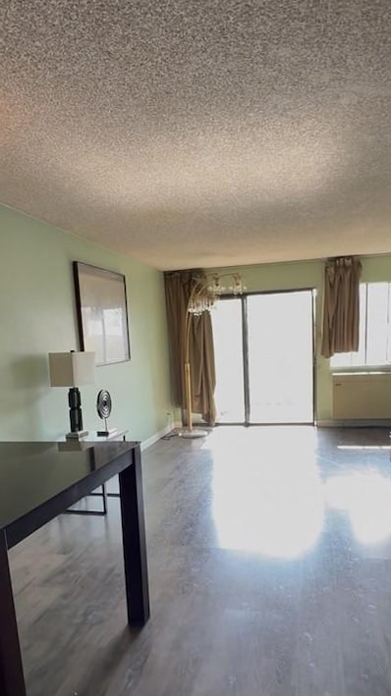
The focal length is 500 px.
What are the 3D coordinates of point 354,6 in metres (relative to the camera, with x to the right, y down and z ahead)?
(0.49, -1.04, 1.76)

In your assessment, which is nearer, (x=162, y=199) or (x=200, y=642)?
(x=200, y=642)

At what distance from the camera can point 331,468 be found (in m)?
4.92

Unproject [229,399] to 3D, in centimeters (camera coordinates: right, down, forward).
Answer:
(52, 82, 766)

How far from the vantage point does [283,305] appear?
7477mm

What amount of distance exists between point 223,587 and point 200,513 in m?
1.20

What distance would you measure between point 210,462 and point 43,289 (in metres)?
2.54

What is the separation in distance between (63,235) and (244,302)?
3.54 meters

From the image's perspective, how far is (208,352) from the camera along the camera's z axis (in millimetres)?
7502

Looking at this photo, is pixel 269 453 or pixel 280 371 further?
pixel 280 371

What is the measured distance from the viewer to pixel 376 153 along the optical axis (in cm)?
309

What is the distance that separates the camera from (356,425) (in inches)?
275

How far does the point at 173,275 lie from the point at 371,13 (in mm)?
5767

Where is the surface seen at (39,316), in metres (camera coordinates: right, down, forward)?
(-1.26, -0.23, 4.09)

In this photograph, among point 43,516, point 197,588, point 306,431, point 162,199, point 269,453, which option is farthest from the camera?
point 306,431

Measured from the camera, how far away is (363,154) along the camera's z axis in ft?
10.2

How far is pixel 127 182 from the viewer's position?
3349mm

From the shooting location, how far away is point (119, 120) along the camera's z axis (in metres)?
2.46

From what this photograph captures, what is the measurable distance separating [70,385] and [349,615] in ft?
8.58

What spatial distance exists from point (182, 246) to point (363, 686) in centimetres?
459

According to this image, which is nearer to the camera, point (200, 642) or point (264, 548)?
point (200, 642)

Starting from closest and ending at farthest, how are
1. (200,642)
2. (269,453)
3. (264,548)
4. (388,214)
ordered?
(200,642) → (264,548) → (388,214) → (269,453)

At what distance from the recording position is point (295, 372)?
747 cm
